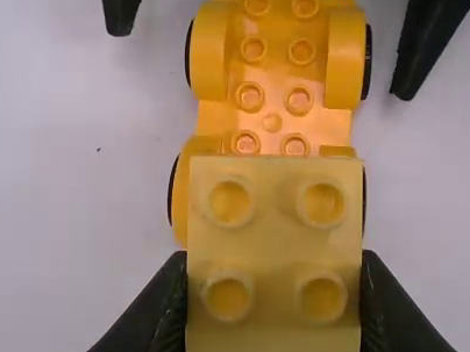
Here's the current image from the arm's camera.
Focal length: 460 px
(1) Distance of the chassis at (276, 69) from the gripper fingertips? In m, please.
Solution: around 0.075 m
